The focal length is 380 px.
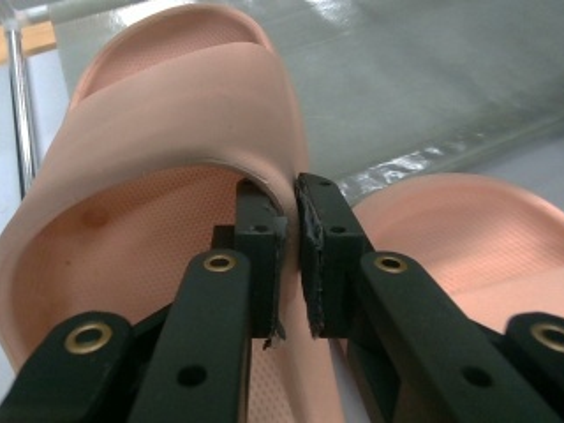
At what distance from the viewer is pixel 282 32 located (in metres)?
0.271

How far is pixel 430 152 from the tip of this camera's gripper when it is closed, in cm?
12.7

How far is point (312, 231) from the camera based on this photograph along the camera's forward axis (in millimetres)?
89

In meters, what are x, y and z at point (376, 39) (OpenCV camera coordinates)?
(0.064, -0.117, 0.264)

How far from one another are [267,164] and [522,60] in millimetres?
230

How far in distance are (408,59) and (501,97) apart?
0.061 m

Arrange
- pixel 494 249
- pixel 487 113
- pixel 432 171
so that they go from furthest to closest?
pixel 487 113, pixel 432 171, pixel 494 249

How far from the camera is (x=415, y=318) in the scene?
0.062 meters

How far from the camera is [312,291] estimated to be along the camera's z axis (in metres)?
0.086

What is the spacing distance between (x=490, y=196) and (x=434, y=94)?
104mm

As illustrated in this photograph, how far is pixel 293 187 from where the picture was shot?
0.105 meters

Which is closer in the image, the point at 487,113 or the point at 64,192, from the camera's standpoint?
the point at 64,192

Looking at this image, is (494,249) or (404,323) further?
(494,249)

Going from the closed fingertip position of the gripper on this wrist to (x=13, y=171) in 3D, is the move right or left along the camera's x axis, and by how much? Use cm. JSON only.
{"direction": "left", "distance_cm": 15.3}

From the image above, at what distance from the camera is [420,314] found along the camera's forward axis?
0.063m

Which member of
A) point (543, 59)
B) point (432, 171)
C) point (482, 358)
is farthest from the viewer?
point (543, 59)

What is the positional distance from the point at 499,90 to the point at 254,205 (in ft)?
0.684

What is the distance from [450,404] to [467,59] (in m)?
0.256

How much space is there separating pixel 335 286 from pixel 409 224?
0.083 metres

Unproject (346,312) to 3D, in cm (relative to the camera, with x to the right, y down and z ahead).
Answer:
(1.4, 2.2, 8.4)

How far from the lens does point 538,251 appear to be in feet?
0.537

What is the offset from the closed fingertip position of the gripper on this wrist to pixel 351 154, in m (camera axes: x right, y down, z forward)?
(0.034, -0.033, 0.096)

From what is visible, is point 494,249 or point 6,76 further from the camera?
point 6,76

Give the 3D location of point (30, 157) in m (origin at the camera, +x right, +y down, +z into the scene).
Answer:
(-0.141, -0.030, 0.206)

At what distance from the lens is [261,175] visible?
0.324 feet

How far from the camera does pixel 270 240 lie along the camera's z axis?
8.1 cm

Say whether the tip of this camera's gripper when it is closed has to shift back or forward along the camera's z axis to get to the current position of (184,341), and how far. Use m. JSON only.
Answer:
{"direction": "back", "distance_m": 0.056}
